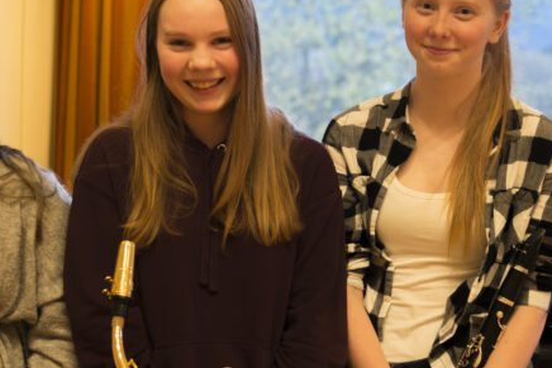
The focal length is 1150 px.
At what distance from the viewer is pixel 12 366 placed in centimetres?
179

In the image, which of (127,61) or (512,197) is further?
(127,61)

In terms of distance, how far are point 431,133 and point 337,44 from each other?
259 cm

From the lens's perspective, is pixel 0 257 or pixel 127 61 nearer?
pixel 0 257

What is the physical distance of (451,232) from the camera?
1.92 metres

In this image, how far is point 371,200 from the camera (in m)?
1.98

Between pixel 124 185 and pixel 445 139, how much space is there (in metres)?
0.58

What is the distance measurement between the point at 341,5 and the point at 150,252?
9.62 feet

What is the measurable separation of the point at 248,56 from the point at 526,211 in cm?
54

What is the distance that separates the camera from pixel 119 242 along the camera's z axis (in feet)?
5.84

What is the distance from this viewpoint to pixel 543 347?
253 centimetres

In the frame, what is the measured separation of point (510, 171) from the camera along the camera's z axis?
196 cm

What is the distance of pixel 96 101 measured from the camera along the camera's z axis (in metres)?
4.31

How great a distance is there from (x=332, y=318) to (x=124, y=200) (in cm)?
38

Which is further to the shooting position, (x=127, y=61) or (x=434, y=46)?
(x=127, y=61)

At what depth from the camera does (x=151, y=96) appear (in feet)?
6.07

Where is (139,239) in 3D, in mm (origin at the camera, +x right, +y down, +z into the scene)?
(-211, 86, 1764)

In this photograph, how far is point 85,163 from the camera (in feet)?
6.03

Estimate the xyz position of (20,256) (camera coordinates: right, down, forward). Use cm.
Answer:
(-40, 11, 180)

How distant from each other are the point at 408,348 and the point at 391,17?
108 inches

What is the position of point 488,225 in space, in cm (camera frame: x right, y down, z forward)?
(35, 7, 194)
